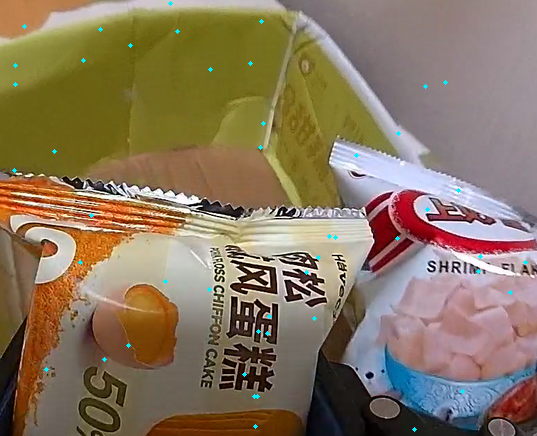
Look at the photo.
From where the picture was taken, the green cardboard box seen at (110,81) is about 11 inches away.
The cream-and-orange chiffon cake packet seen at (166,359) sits 3 inches from the camera.
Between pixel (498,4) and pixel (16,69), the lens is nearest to pixel (16,69).
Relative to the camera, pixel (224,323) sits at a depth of 3 inches.
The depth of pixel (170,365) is 3 inches.
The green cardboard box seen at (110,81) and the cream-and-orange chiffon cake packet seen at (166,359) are 10 inches apart.
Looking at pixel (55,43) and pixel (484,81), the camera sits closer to pixel (55,43).
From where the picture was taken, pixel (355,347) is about 6 inches away.
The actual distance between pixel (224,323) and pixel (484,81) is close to 31 inches.
